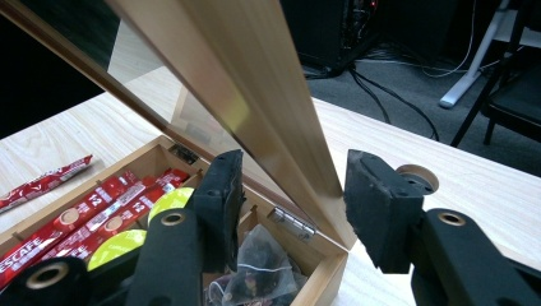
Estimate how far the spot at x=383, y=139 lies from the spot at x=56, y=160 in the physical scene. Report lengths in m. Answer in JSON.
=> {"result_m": 0.475}
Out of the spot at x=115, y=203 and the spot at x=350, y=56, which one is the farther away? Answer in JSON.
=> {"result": "spot at x=350, y=56"}
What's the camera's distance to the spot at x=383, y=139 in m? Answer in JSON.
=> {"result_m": 0.395}
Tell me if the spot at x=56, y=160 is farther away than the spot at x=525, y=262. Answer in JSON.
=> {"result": true}
